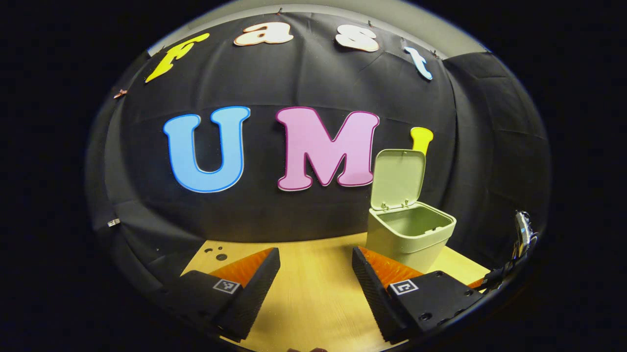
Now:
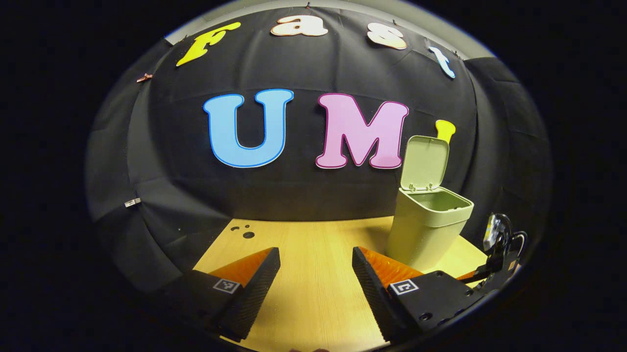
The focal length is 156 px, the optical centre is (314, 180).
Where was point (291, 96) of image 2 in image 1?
[247, 113]
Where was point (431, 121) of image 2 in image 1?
[406, 129]
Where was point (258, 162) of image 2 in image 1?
[218, 187]
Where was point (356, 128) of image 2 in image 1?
[320, 145]
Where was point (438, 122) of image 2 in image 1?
[413, 130]
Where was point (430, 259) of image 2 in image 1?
hidden
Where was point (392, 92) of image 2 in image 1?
[360, 101]
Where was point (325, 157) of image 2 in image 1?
[288, 179]
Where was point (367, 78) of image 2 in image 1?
[331, 87]
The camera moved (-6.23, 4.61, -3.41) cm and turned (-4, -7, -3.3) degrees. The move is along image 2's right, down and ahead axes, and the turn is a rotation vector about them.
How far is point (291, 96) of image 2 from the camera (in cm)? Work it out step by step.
Same point in image 1: (247, 113)
Lens distortion: too large to triangulate
Depth ≈ 44.3 cm
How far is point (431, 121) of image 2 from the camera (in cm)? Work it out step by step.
Same point in image 1: (406, 129)
Lens distortion: too large to triangulate
Depth ≈ 49.8 cm
